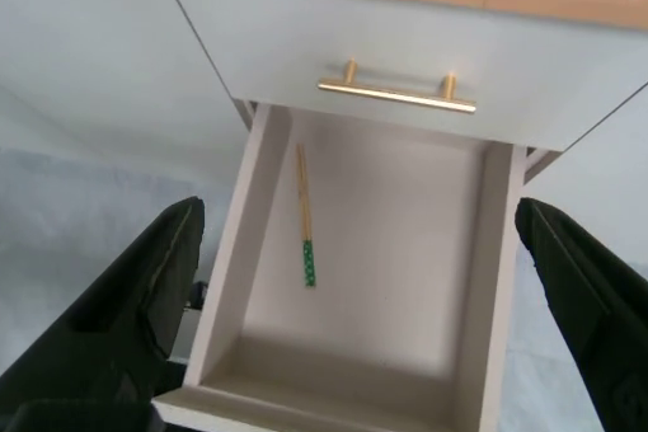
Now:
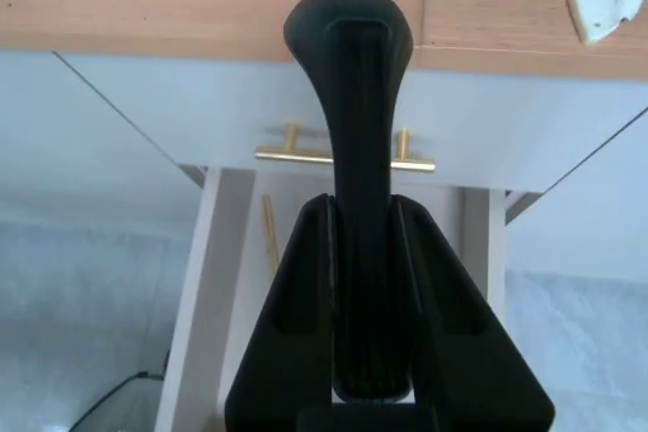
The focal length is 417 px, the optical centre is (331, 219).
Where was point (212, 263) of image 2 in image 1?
[251, 196]
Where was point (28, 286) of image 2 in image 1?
[55, 219]
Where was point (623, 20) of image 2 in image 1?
out of view
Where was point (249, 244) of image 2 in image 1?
[281, 187]
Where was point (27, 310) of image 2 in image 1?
[53, 242]
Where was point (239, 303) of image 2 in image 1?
[268, 239]
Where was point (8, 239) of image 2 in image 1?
[38, 173]
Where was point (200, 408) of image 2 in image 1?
[229, 325]
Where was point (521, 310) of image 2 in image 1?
[522, 282]
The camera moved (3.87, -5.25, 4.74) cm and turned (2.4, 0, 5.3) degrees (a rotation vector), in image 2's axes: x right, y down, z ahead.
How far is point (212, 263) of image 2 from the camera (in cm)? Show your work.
In image 1: (251, 196)
Lens distortion: small
Corrected for the turn = (251, 196) rotated by (-2.4, 0, -5.3) degrees = (250, 221)
Parallax in y = 221 - 263 = -42 px
Pixels from centre = 221 - 219 = 2 px
Depth = (focal length * move down - pixels from centre * move ahead) / parallax = (417 * (-5.25) - 2 * 4.74) / (-42) = (-2189.25 - 9.48) / (-42) = -2198.73 / (-42) = 52.4 cm
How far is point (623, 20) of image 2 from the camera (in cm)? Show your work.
In image 1: out of view, so can't triangulate
Depth by eye ≈ 20.5 cm
